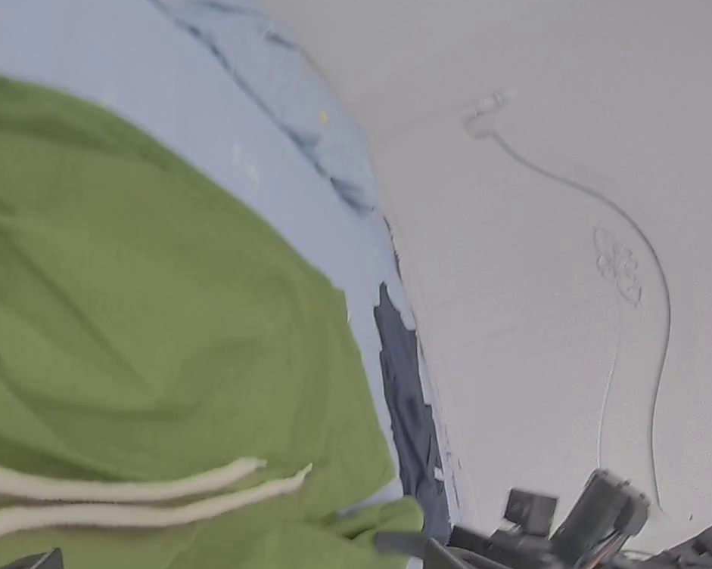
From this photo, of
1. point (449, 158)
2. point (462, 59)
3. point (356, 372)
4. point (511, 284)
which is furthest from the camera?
point (462, 59)

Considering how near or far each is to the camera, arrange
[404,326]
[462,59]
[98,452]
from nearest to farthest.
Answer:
[98,452], [404,326], [462,59]

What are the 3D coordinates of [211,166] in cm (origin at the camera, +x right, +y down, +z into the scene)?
(-13.1, -11.6, 35.6)

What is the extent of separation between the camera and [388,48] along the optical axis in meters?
1.646

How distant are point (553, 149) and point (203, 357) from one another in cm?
127.9

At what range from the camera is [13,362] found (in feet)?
0.316

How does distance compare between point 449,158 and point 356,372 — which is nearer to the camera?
point 356,372

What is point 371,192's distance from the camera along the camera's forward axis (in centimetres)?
92.1

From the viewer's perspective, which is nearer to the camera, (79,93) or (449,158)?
(79,93)

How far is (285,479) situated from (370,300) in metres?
0.511

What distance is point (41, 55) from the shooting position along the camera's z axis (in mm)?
196

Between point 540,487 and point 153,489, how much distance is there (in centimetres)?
91.7

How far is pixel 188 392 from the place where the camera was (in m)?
0.175

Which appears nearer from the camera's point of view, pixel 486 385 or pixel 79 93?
pixel 79 93

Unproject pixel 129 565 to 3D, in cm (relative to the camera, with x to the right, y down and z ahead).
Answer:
(-8.0, 10.4, 10.5)

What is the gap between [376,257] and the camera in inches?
37.32

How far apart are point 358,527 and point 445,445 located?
0.662 meters

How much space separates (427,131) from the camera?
4.645 ft

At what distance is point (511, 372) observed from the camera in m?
0.952

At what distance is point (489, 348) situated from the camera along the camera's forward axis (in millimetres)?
1000

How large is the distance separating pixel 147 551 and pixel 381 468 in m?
0.354

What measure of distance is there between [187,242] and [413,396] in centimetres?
51.8

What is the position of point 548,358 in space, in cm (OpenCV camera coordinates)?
(47.0, 16.0, 92.9)
